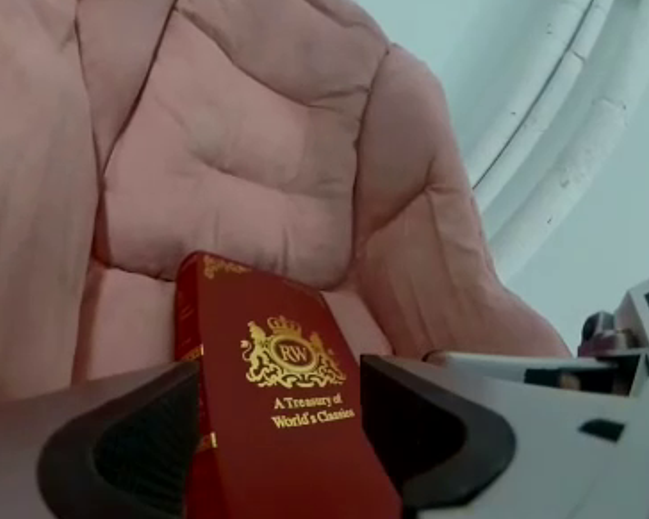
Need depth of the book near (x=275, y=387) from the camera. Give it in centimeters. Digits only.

18.8

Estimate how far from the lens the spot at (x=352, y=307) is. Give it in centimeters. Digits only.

36.9

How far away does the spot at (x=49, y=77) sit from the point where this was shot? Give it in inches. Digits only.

2.7

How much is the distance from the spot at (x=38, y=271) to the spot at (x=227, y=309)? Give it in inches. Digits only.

5.7

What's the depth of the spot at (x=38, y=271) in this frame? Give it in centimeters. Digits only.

7.1

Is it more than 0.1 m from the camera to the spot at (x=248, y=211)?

Yes

